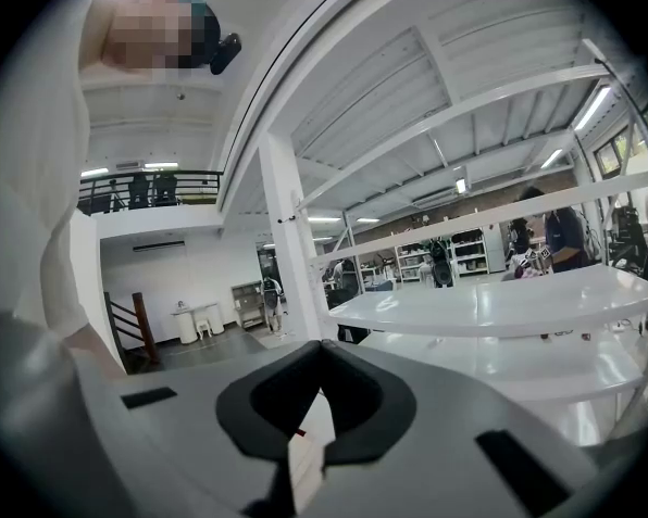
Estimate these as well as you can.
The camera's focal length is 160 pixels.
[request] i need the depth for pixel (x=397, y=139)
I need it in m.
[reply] Roughly 0.60 m.
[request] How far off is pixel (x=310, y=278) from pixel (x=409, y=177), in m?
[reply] approx 1.06 m
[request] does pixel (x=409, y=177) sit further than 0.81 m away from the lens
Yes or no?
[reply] Yes.
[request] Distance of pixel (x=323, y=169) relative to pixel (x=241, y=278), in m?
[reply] Close to 3.58 m.
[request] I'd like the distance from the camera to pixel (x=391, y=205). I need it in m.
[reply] Roughly 4.80 m from the viewpoint.
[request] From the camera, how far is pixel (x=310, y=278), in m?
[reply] Roughly 1.24 m from the viewpoint.
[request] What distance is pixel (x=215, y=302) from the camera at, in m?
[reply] It's roughly 3.80 m from the lens.
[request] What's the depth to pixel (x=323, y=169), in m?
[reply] Its depth is about 2.45 m.
